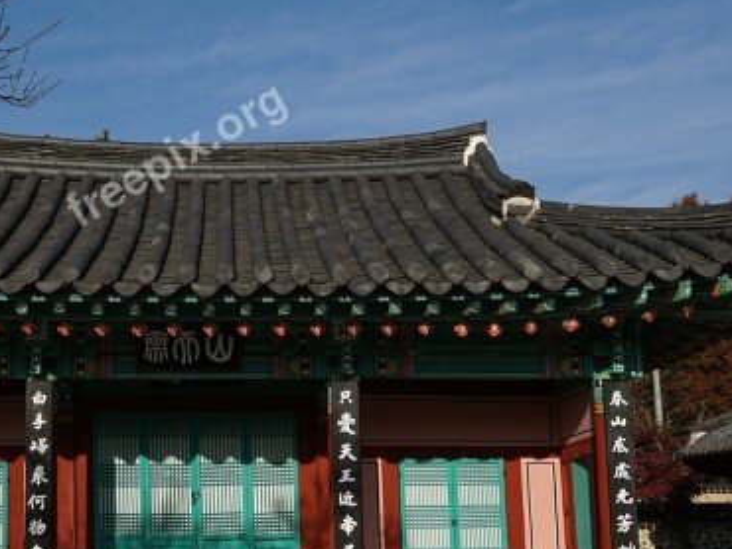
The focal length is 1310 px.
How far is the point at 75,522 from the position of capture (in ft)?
45.7

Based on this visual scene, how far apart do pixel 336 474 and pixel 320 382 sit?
4.25ft

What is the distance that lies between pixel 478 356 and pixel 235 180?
181 inches

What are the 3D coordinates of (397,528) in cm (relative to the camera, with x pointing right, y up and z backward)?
(34, -280, -1471)

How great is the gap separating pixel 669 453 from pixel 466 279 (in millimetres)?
19279

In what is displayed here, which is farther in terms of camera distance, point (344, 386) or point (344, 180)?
point (344, 180)

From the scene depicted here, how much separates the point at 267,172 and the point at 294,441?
401 centimetres

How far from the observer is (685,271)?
39.8 ft

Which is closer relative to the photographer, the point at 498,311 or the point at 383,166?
the point at 498,311

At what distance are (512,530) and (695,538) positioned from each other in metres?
17.3

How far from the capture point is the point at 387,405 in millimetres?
14934

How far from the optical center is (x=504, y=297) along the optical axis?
40.7 ft

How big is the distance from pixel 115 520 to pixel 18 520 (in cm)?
110

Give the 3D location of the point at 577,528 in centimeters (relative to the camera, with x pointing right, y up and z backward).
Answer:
(229, -277, -1477)

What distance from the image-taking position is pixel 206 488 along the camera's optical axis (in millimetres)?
14382

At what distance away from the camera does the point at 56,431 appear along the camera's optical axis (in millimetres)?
13966

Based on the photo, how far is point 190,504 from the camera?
565 inches

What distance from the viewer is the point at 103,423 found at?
14340 mm

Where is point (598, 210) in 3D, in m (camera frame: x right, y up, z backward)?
(2.49, 0.70, -14.40)

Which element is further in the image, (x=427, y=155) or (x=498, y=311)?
(x=427, y=155)

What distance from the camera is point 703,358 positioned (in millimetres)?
44405
